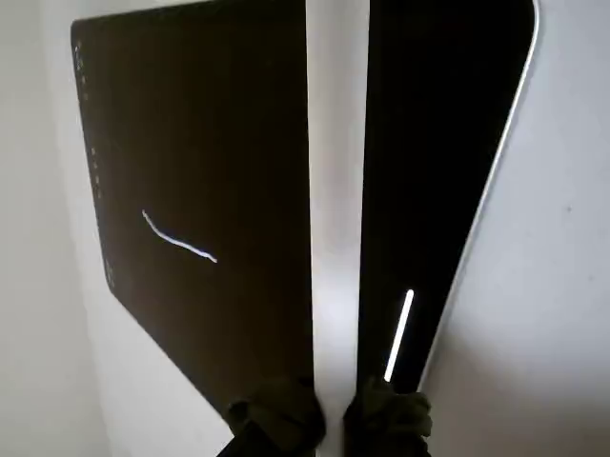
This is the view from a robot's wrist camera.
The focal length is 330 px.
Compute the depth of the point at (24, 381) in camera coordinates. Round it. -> The point at (24, 381) appears at a camera distance of 45cm.
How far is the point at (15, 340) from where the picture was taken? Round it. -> The point at (15, 340) has a depth from the camera of 43cm.
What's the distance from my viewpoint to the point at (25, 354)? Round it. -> Along the camera's viewing axis, the point at (25, 354) is 44cm out.
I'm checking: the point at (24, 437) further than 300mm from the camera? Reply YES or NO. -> YES.
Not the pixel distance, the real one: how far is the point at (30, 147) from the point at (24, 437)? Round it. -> The point at (24, 437) lies at a distance from the point at (30, 147) of about 40cm.
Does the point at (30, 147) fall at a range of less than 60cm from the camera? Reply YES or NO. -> YES.
